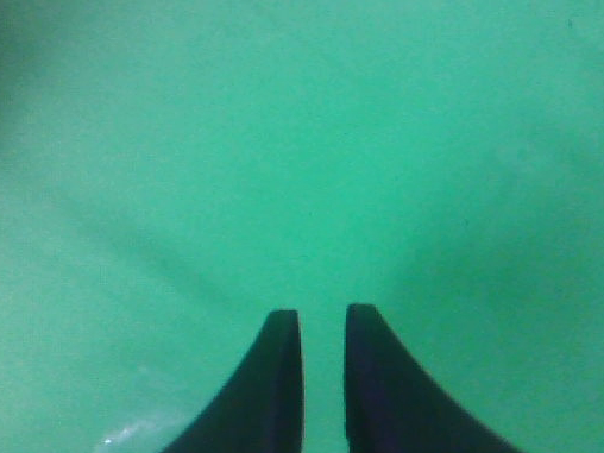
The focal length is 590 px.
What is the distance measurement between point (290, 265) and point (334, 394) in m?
0.053

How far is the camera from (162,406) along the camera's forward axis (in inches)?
9.61

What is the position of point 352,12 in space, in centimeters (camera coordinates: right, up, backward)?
(2.0, 8.5, -23.3)

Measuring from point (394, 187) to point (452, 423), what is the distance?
0.163m

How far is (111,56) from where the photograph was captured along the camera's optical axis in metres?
0.241

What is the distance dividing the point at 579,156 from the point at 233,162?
135mm

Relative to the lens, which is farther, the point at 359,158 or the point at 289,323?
the point at 359,158

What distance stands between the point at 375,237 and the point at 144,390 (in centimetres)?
11.1

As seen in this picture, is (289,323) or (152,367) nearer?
(289,323)

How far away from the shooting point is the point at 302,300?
0.238 metres

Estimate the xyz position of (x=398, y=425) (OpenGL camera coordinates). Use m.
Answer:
(0.012, -0.025, -0.078)

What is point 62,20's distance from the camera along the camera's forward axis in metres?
0.244

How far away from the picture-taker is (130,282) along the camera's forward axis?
0.240 m

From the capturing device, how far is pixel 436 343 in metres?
0.234

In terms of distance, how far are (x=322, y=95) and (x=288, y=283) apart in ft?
0.250

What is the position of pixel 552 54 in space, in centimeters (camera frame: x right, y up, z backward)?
(9.8, 6.8, -23.1)

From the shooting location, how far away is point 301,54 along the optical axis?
0.234 metres

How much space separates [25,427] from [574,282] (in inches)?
8.83

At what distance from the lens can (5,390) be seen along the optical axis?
0.247 m

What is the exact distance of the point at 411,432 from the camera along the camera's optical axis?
76 millimetres
